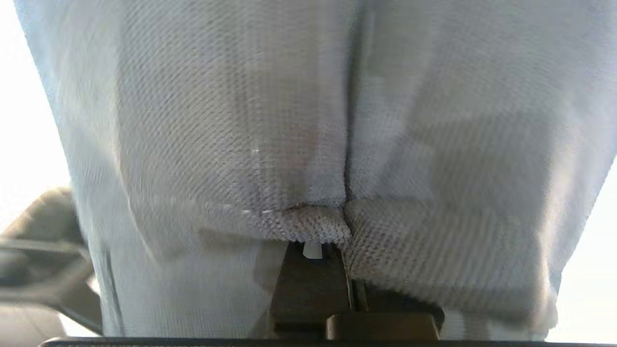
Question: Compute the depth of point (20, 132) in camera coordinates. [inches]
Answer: It's roughly 17.7 inches from the lens.

